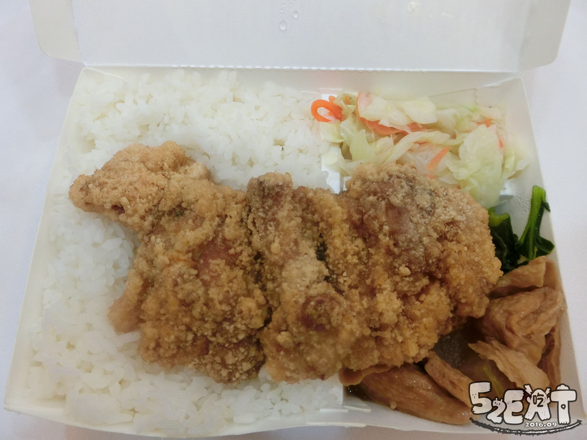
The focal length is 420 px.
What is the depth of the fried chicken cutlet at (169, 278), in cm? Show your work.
Endpoints: (140, 144), (217, 381)
Real size ≈ 10.2 cm
Size in pixels = √((217 − 140)² + (381 − 144)²) = 249 px
Distance = focal length × real size / size in pixels = 420 × 10.2 / 249 = 17.2 cm
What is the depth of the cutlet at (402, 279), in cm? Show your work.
Endpoints: (367, 163), (417, 361)
Real size ≈ 8.2 cm
Size in pixels = √((417 − 367)² + (361 − 163)²) = 204 px
Distance = focal length × real size / size in pixels = 420 × 8.2 / 204 = 16.9 cm
